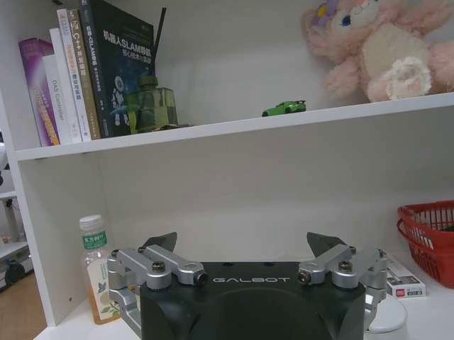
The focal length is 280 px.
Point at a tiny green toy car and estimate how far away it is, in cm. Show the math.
Pixel: (287, 106)
Endpoints: (265, 110), (305, 105)
Apparent span = sqrt((305 - 265)^2 + (110 - 105)^2) = 40 px
Physical span: about 7.1 cm
Distance = focal length * physical span / apparent span = 280 * 7.1 / 40 = 49.7 cm
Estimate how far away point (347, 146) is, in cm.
64.1
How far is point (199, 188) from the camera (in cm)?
70.4
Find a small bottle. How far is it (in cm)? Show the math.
Pixel: (106, 311)
Endpoints: (89, 216), (106, 322)
Apparent span = sqrt((106 - 89)^2 + (322 - 216)^2) = 107 px
Physical span: about 20.6 cm
Distance = focal length * physical span / apparent span = 280 * 20.6 / 107 = 53.9 cm
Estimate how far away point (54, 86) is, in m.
0.52
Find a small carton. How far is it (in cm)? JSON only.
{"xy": [404, 285], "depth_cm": 49.7}
